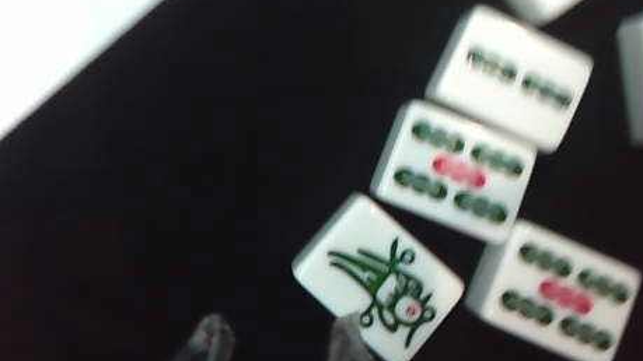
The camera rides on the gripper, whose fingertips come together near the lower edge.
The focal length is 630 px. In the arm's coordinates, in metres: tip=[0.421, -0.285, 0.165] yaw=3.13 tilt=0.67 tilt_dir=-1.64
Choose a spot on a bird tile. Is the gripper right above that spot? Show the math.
Bird tile: at (378, 280)
Going straight down, the gripper lands at: (288, 268)
Gap right in the picture: about 0.028 m
Gap up in the picture: about -0.001 m
Picture right, in the arm's axes = (cos(yaw), sin(yaw)) = (cos(3.13), sin(3.13)) = (-1.000, 0.012)
Picture up, in the arm's axes = (-sin(yaw), cos(yaw)) = (-0.012, -1.000)
Move = gap right * picture right + gap up * picture up = 0.028 * (-1.000, 0.012) + (-0.001) * (-0.012, -1.000) = (-0.028, 0.001) m
New position = tip + move = (0.421, -0.285) + (-0.028, 0.001) = (0.393, -0.284) m
Distance to move = sqrt((-0.028)^2 + 0.001^2) = 0.028 m
Lined up (within 0.02 m)? 0.028 >= 0.02, so no
